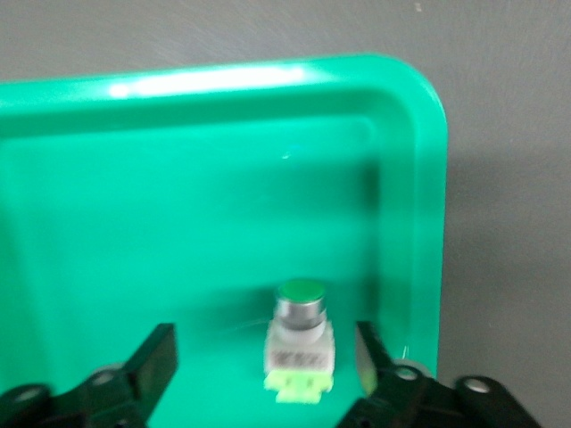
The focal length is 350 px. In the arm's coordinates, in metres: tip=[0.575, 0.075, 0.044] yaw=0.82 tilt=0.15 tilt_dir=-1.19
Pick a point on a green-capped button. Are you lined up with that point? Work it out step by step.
Green-capped button: at (302, 344)
Spot straight below the gripper: (273, 317)
Offset right in the picture: about 0.016 m
Offset up in the picture: about -0.011 m
Picture right, in the arm's axes = (cos(yaw), sin(yaw)) = (cos(0.82), sin(0.82)) = (0.682, 0.731)
Picture up, in the arm's axes = (-sin(yaw), cos(yaw)) = (-0.731, 0.682)
Move = offset right * picture right + offset up * picture up = 0.016 * (0.682, 0.731) + (-0.011) * (-0.731, 0.682) = (0.019, 0.004) m
New position = tip + move = (0.575, 0.075) + (0.019, 0.004) = (0.594, 0.079) m
Distance to move = sqrt(0.019^2 + 0.004^2) = 0.019 m
Lined up (within 0.02 m)? 0.019 < 0.02, so yes
